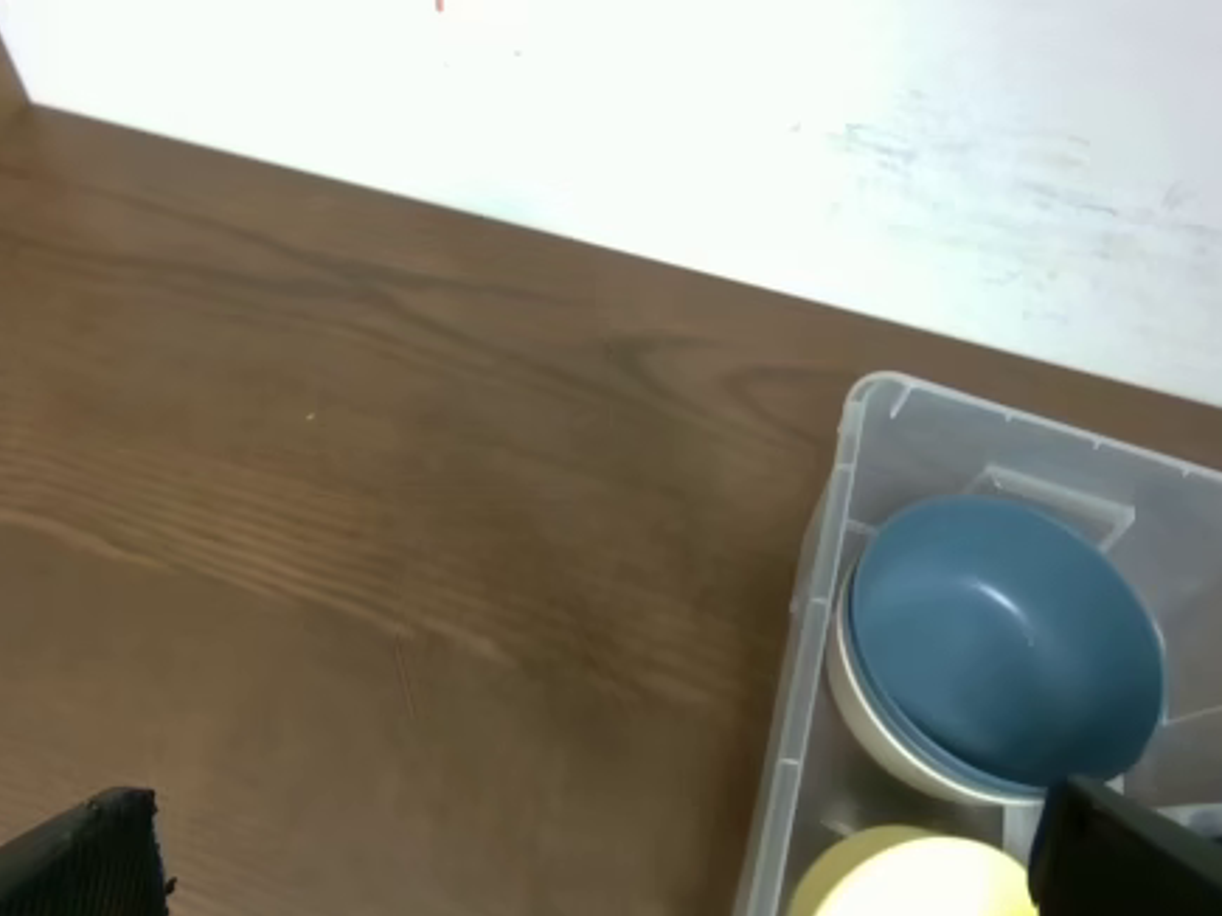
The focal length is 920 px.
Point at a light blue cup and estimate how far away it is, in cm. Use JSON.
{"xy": [1001, 636], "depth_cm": 52.6}
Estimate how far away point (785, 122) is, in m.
0.59
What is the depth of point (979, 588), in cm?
52.1
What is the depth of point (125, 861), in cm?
9.2
